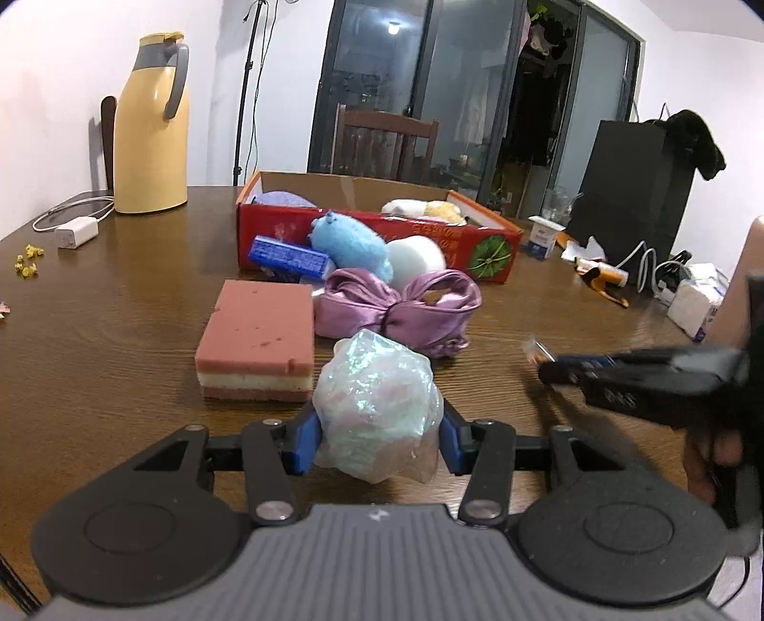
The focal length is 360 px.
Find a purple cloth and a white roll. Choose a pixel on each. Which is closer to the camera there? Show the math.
Purple cloth: at (356, 300), depth ~ 26.9 cm
White roll: at (418, 255), depth ~ 31.7 cm
Compare the depths: 26.9 < 31.7
Closer to the camera: purple cloth
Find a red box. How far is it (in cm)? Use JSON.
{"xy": [481, 249], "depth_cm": 39.9}
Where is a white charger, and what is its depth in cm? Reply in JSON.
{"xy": [80, 229], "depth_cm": 33.8}
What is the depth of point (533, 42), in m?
2.210
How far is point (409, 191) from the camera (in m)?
0.573
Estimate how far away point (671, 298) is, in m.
0.545
